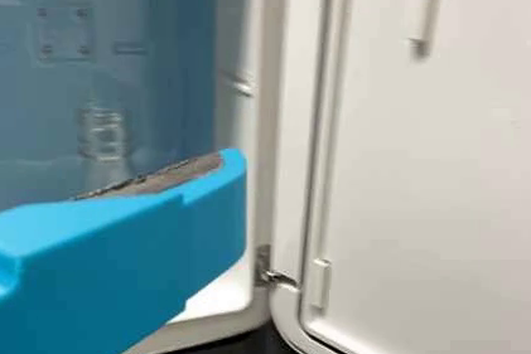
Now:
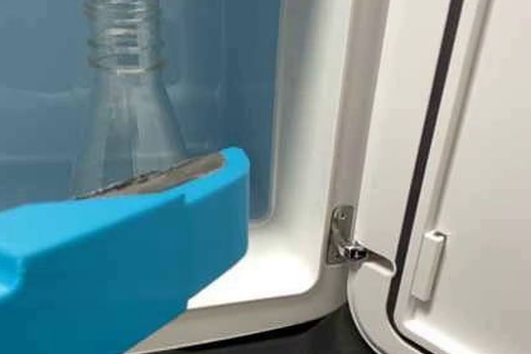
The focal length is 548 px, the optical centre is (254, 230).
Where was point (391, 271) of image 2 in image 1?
[298, 289]
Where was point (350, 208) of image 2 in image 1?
[268, 246]
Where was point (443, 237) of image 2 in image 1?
[328, 263]
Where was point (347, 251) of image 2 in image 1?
[269, 277]
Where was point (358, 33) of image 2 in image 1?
[263, 131]
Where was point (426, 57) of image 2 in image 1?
[304, 148]
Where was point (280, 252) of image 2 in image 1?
[224, 282]
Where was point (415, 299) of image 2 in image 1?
[314, 307]
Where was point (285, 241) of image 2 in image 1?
[228, 273]
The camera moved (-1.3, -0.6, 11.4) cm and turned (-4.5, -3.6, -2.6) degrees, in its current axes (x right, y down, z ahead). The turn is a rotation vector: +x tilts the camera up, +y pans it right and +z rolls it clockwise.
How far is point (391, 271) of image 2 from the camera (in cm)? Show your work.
Same point in image 1: (298, 289)
Lens distortion: small
Corrected for the turn = (298, 289) rotated by (4.5, 3.6, 2.6) degrees = (331, 249)
Disparity in x = 331 - 391 = -60 px
Pixels from centre = 331 - 254 = 77 px
Depth = (focal length * move right - pixels from centre * move ahead) / disparity = (548 * (-1.3) - 77 * 11.4) / (-60) = (-712.4 - 877.8) / (-60) = -1590.2 / (-60) = 26.5 cm
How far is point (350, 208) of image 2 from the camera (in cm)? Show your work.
Same point in image 1: (268, 246)
Lens distortion: small
Corrected for the turn = (268, 246) rotated by (4.5, 3.6, 2.6) degrees = (303, 204)
Disparity in x = 303 - 350 = -47 px
Pixels from centre = 303 - 254 = 49 px
Depth = (focal length * move right - pixels from centre * move ahead) / disparity = (548 * (-1.3) - 49 * 11.4) / (-47) = (-712.4 - 558.6) / (-47) = -1271 / (-47) = 27.0 cm
